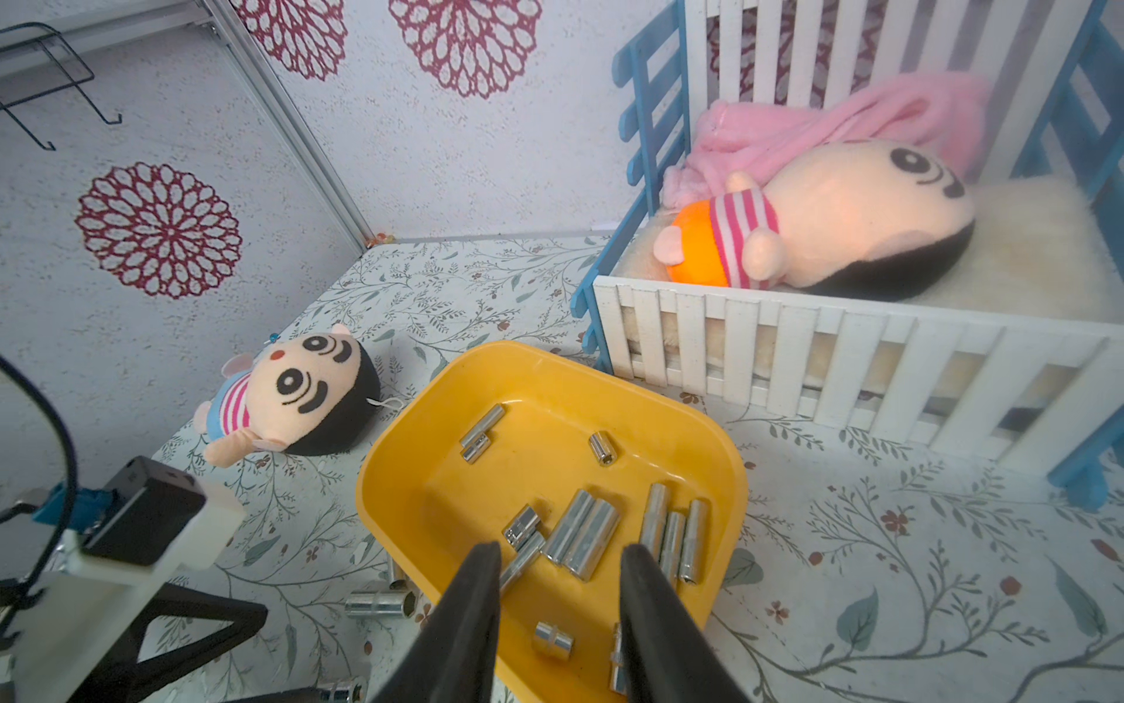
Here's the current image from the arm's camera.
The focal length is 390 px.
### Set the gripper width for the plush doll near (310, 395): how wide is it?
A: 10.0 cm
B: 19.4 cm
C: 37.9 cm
A

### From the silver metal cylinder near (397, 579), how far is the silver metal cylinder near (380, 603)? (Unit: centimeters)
1.8 cm

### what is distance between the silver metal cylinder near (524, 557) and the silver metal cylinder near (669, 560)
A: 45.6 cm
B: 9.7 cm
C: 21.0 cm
B

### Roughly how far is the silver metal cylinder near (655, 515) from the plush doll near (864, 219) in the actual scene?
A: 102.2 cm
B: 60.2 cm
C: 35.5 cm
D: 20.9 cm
D

